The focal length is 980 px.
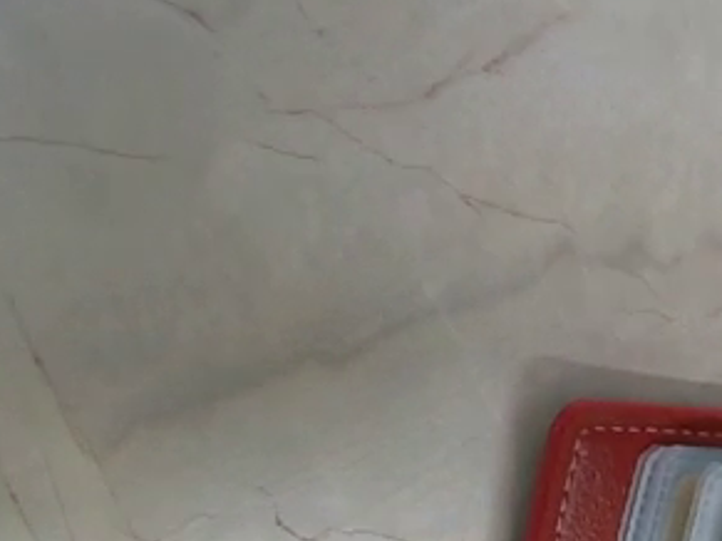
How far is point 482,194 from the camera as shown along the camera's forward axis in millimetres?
126

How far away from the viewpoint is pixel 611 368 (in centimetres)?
13.4

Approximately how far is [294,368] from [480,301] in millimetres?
26

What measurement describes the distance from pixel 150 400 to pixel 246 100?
3.7 cm

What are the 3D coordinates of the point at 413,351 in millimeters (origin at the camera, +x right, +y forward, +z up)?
(7, 126, -11)

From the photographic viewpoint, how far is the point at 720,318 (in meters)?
0.138

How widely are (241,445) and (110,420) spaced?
0.053 ft

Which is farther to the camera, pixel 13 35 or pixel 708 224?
pixel 708 224

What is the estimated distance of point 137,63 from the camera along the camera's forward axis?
0.372 ft

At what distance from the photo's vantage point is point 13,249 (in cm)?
11.3

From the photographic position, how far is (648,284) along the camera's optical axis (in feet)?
0.440

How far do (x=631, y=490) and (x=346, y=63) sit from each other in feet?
0.229

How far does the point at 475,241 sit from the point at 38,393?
0.184 ft

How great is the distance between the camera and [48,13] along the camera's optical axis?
0.111 meters

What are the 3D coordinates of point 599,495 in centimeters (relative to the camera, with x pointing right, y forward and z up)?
(3.3, 13.2, -3.1)

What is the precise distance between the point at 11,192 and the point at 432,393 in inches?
2.21

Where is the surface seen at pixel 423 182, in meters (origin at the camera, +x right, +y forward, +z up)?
(0.008, 0.124, 0.011)

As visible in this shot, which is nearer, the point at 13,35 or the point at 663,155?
the point at 13,35

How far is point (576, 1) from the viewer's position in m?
0.126

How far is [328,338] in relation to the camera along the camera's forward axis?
12.3cm
